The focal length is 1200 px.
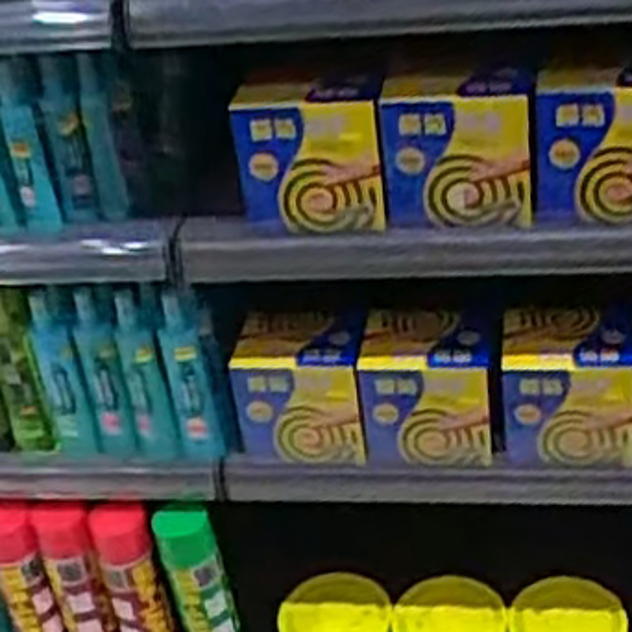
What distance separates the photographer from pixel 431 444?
1256 mm

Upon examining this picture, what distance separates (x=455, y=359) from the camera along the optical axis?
3.952ft

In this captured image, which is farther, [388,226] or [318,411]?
[318,411]

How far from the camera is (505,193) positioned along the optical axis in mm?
1083

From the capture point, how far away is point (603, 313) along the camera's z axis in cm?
123.4

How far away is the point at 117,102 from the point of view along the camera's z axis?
1171mm

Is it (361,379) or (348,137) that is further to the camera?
(361,379)

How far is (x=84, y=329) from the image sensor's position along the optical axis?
4.182 ft

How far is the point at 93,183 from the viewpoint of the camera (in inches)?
47.55

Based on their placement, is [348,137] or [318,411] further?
[318,411]

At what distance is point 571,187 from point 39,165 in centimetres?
50.8

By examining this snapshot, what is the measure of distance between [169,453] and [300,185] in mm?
368

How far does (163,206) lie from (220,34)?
24.8 cm

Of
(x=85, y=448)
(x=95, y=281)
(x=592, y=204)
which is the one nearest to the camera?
(x=592, y=204)

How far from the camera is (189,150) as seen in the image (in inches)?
47.26

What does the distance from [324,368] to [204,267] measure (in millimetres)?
162

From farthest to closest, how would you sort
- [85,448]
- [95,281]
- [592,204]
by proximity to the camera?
[85,448] → [95,281] → [592,204]

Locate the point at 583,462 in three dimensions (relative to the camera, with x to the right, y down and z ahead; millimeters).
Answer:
(276, 152, 1230)

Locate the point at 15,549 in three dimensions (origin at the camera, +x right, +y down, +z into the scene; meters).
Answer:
(-0.341, 0.266, 1.381)

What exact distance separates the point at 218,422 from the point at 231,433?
0.021 metres

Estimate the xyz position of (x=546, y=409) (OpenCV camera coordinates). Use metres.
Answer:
(0.232, 0.094, 1.202)

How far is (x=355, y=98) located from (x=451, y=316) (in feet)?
1.002

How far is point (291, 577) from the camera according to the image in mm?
1404
